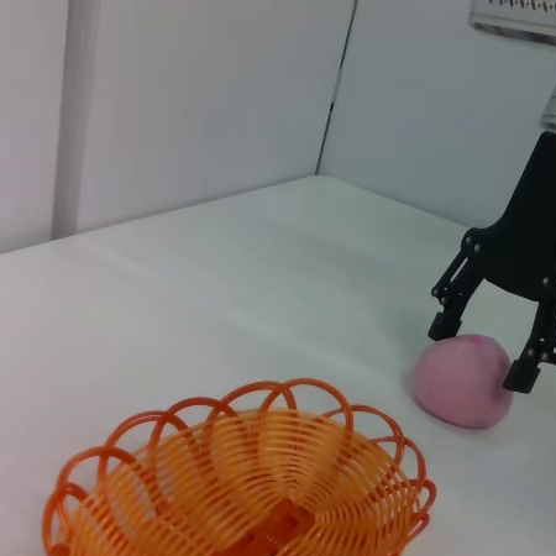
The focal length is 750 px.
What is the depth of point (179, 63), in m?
0.617
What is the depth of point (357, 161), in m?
0.914
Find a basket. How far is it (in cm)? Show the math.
Pixel: (262, 499)
Edge pixels: (56, 486), (434, 486)
Span in the image = 434 - 56 = 378 px
Actual span: about 15.7 cm
Depth = focal length * actual span / span in the image = 750 * 15.7 / 378 = 31.2 cm
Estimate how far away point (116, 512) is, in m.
0.289
